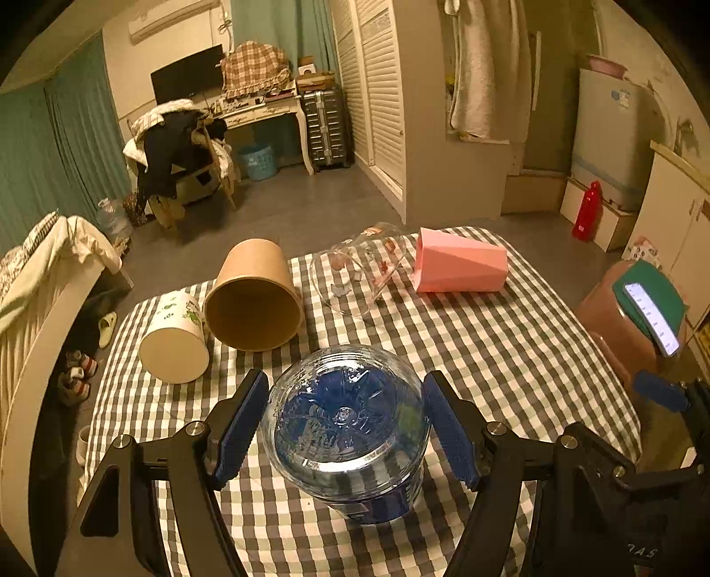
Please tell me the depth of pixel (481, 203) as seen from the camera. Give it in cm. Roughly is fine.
129 cm
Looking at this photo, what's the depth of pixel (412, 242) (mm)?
358 mm
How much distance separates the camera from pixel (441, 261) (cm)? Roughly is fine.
25 cm
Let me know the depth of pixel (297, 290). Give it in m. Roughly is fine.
0.31 m
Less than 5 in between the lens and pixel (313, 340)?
no
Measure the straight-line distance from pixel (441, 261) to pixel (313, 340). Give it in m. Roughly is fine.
0.15 m
